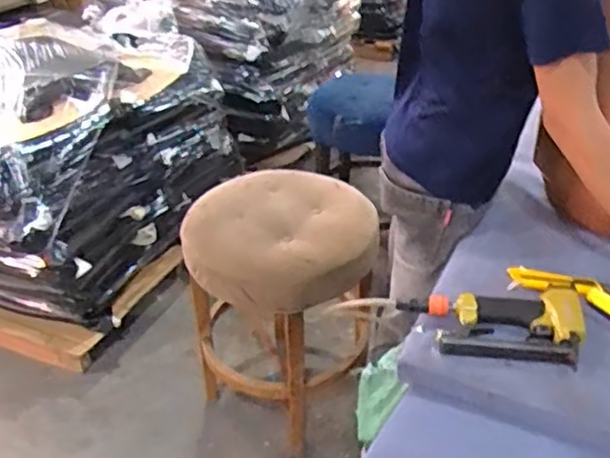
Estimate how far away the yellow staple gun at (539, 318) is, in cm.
90.7
